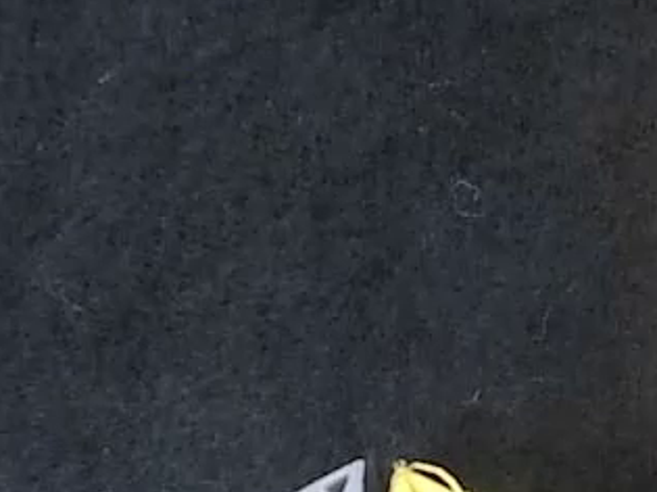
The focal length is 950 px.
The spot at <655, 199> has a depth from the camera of 14.1 centimeters.
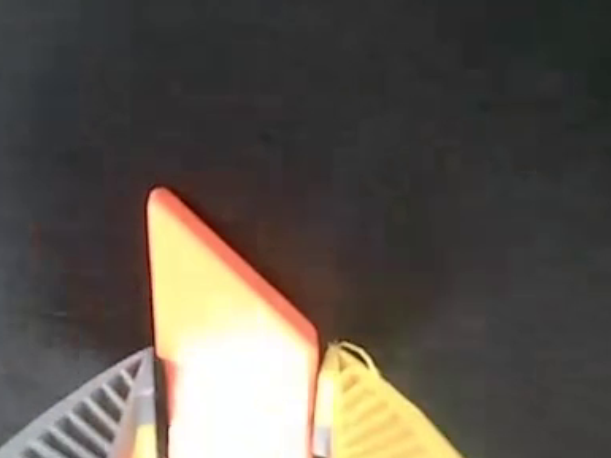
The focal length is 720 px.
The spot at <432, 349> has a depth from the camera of 13.8 centimeters.
